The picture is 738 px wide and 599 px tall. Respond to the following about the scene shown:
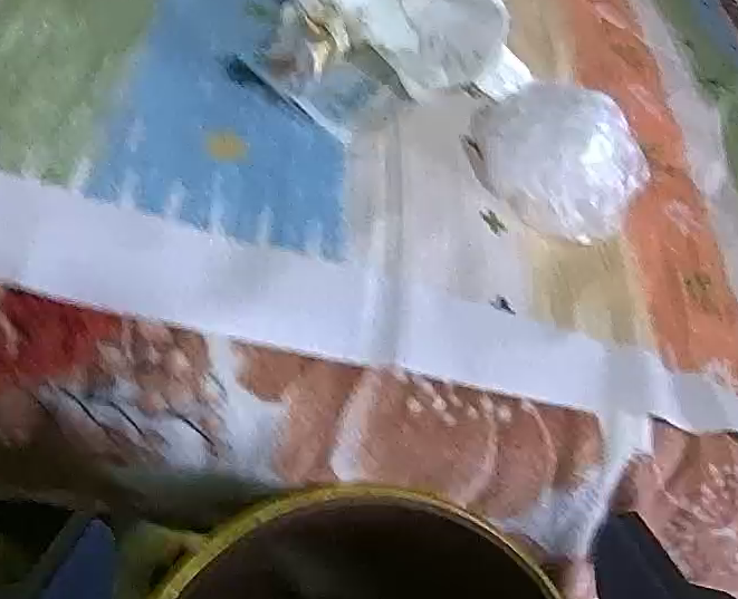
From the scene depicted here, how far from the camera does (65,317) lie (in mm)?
250

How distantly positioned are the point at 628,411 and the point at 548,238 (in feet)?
0.350

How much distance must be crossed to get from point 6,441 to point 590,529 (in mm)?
314

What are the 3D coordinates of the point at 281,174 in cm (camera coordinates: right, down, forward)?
(-4.1, -6.0, 32.0)

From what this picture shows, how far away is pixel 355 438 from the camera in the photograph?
11.73 inches

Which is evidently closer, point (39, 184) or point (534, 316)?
point (39, 184)

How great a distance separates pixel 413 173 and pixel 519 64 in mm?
165

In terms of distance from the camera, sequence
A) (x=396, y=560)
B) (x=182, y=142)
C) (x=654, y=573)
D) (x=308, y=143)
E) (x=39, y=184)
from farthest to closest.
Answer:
(x=396, y=560) > (x=308, y=143) > (x=182, y=142) > (x=39, y=184) > (x=654, y=573)

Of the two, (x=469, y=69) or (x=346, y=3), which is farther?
(x=469, y=69)

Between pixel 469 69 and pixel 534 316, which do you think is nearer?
pixel 534 316

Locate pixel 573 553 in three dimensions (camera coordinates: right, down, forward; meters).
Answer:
(0.121, 0.148, 0.371)

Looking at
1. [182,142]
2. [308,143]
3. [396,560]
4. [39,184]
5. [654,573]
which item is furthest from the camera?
[396,560]

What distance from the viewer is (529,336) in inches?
13.12

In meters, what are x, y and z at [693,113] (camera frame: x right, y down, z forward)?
(0.316, -0.185, 0.599)

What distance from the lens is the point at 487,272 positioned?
342mm

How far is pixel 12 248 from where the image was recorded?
0.245 m

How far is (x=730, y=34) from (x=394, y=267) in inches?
32.79

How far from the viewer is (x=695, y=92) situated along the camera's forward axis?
0.632 m

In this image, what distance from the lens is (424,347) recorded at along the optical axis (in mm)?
306

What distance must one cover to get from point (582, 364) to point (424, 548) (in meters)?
0.133

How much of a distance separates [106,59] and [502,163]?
0.711ft

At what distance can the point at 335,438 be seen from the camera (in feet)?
0.968

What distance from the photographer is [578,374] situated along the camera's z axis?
0.339 m
